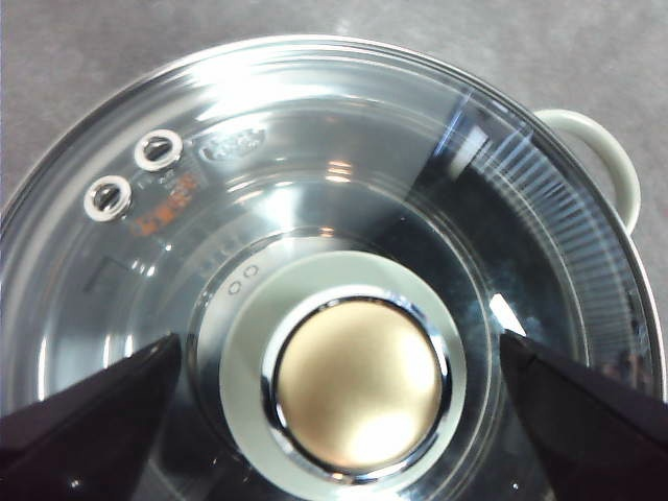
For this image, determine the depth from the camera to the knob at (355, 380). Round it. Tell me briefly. Looks like 4 inches.
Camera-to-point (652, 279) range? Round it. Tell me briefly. Its depth is about 13 inches.
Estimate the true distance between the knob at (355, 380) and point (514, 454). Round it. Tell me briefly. About 4 inches, straight-line.
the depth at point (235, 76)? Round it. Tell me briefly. 7 inches.
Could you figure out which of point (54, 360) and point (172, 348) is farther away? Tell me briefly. Point (54, 360) is the more distant one.
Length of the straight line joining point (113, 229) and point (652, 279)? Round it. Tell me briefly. Approximately 14 inches.
